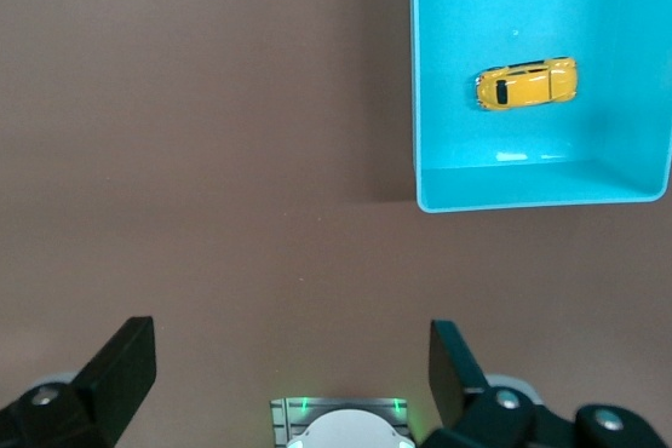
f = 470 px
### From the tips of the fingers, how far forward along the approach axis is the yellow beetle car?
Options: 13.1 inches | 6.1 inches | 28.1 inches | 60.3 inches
13.1 inches

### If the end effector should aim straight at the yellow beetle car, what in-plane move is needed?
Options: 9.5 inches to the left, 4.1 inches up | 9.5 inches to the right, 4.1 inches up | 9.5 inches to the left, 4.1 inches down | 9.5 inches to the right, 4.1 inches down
9.5 inches to the right, 4.1 inches up

